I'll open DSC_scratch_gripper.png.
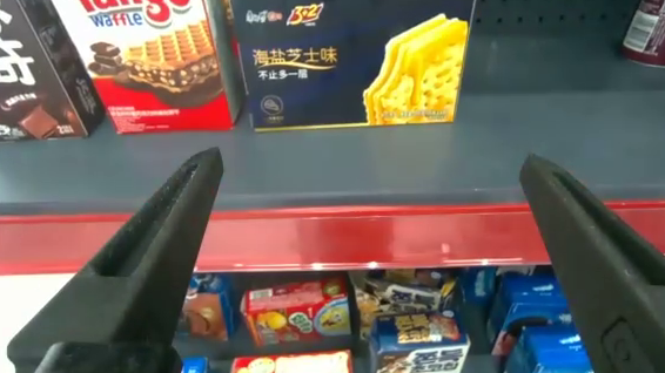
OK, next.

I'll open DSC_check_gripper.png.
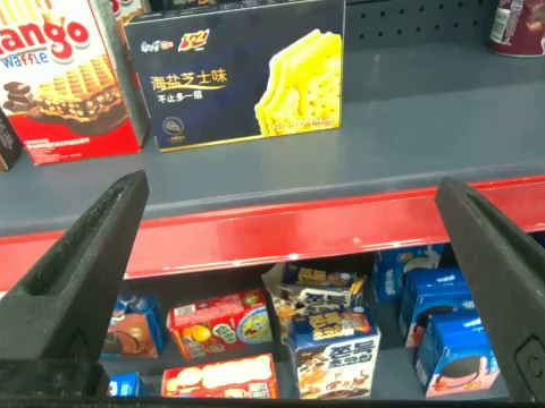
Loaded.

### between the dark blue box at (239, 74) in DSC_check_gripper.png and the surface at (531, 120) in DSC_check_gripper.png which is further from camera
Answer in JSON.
{"value": "surface at (531, 120) in DSC_check_gripper.png"}

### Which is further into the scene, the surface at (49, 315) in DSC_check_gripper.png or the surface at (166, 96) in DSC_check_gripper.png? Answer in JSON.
{"value": "surface at (166, 96) in DSC_check_gripper.png"}

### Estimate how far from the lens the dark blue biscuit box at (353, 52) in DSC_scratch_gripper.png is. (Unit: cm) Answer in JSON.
{"value_cm": 25}

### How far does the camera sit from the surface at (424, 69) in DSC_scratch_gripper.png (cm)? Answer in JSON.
{"value_cm": 26}

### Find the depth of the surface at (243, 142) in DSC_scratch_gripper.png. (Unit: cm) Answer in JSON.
{"value_cm": 27}

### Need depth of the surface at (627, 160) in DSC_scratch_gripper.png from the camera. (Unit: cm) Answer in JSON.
{"value_cm": 25}

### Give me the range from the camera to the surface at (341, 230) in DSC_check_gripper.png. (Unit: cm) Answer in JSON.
{"value_cm": 25}

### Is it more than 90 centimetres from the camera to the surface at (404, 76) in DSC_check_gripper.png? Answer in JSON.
{"value": false}

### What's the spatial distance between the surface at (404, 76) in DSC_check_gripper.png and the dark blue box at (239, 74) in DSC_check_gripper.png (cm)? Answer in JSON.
{"value_cm": 21}

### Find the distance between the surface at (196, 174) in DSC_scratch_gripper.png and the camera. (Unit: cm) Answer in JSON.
{"value_cm": 10}

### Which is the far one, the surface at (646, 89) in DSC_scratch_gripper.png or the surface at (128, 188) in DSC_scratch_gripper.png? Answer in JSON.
{"value": "surface at (646, 89) in DSC_scratch_gripper.png"}

